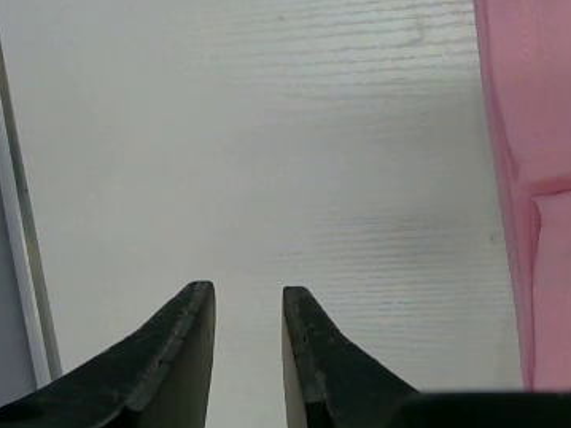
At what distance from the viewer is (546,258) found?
256 millimetres

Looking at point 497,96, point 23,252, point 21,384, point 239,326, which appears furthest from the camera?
point 21,384

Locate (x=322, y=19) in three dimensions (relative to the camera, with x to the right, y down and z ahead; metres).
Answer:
(0.015, -0.081, 0.261)

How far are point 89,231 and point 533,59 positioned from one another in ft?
0.719

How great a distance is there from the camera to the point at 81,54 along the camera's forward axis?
0.295 metres

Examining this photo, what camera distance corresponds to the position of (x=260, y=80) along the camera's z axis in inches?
10.77

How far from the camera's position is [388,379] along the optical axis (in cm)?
8.8

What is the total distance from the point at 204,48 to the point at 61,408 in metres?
0.225

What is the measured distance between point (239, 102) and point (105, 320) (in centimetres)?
13.6

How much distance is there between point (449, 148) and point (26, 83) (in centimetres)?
20.6

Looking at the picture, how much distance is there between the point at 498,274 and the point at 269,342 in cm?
11.0

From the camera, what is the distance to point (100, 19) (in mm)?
288

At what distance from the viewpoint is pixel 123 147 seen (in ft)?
0.980

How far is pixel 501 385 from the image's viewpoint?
27.3 cm

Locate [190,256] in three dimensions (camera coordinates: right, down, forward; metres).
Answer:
(-0.046, 0.021, 0.301)

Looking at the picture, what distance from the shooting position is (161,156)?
294 millimetres

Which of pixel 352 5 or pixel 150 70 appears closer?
pixel 352 5

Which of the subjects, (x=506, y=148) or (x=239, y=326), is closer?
(x=506, y=148)

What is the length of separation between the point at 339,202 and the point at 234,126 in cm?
5.8

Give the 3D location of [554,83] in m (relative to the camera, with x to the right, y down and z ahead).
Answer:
(0.103, -0.050, 0.241)

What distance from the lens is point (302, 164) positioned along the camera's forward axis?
0.906ft

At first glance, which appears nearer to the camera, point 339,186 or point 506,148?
point 506,148

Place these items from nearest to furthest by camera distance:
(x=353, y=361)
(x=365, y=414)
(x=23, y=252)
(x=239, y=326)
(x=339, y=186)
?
(x=365, y=414)
(x=353, y=361)
(x=339, y=186)
(x=239, y=326)
(x=23, y=252)
